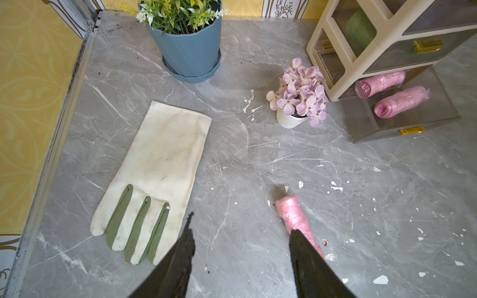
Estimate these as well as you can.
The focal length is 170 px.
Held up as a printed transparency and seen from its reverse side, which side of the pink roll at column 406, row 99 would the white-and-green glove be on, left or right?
Right.

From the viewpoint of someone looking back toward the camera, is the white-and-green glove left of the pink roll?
No.

